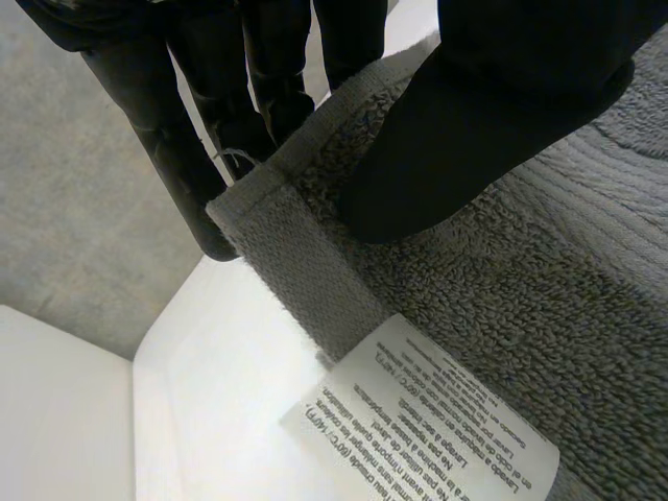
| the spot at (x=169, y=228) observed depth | 60.4 centimeters |
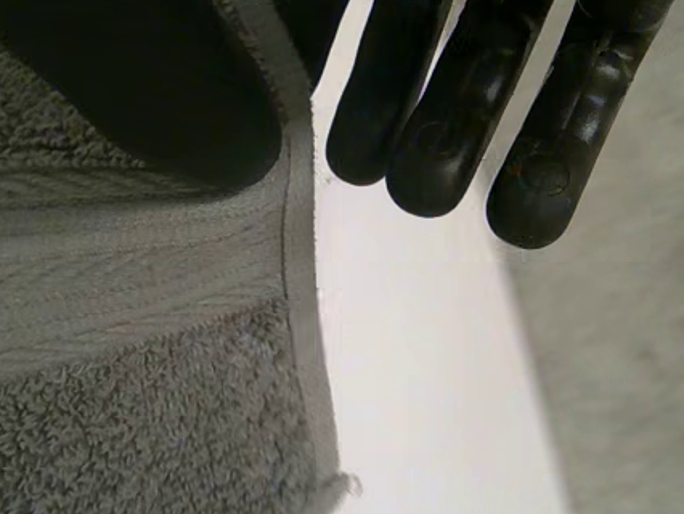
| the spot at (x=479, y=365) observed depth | 55.1 centimeters |
